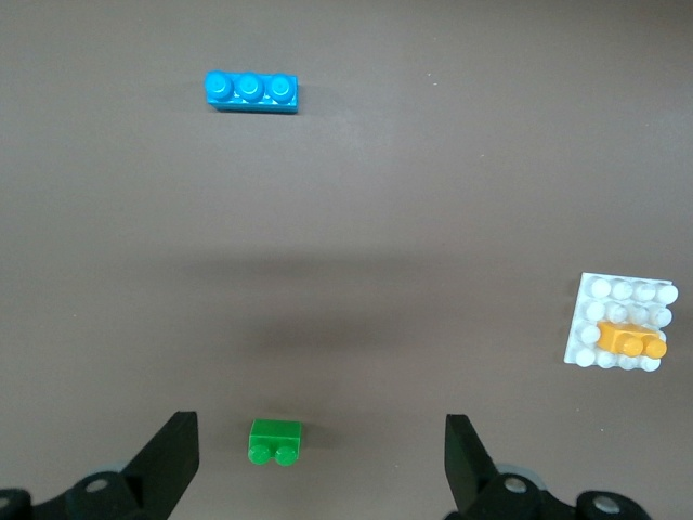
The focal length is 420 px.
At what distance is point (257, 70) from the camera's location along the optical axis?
0.471 meters

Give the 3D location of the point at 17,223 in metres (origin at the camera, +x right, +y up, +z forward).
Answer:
(-0.385, 0.048, 0.482)

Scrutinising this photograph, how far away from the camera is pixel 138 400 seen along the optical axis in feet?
1.755

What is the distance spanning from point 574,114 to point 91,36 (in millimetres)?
561

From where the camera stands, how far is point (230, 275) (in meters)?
0.513

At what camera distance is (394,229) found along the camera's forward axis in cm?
51.9

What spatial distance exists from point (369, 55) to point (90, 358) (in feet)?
1.633

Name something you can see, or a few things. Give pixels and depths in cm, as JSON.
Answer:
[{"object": "yellow block", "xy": [630, 340], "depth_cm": 52.1}]

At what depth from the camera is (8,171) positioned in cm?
47.0

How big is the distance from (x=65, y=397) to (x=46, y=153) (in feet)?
0.982

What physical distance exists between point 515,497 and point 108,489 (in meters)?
0.102

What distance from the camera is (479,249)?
0.533 m

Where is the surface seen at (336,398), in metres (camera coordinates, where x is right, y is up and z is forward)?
(-0.018, -0.177, 0.557)

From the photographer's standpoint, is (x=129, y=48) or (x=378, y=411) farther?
(x=378, y=411)

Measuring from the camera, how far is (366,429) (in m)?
0.569

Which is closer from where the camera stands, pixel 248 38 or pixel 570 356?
pixel 248 38

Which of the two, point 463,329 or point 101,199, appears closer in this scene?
point 101,199

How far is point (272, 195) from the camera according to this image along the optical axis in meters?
0.500
